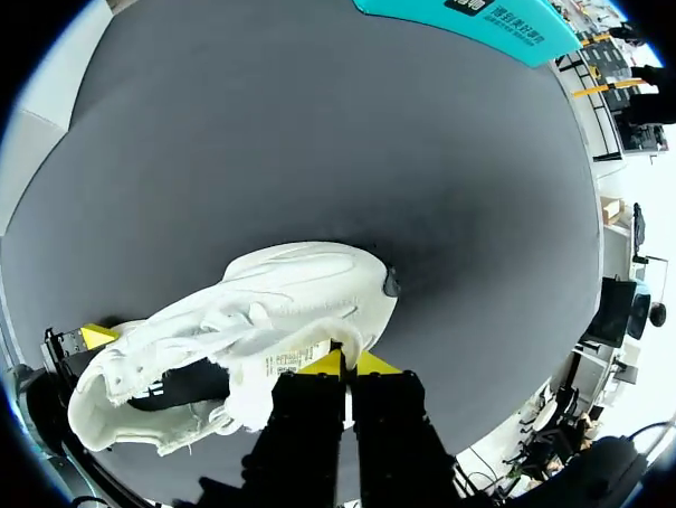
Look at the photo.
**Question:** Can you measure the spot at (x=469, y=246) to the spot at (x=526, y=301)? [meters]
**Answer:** 0.154 meters

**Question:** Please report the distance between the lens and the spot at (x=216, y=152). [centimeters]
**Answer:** 16.1 centimeters

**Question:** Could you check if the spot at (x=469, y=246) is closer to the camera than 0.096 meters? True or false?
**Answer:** false

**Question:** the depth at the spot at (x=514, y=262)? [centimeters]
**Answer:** 23.5 centimeters

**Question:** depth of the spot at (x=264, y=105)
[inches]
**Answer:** 6.5 inches

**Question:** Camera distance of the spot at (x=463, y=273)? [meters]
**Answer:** 0.217 meters

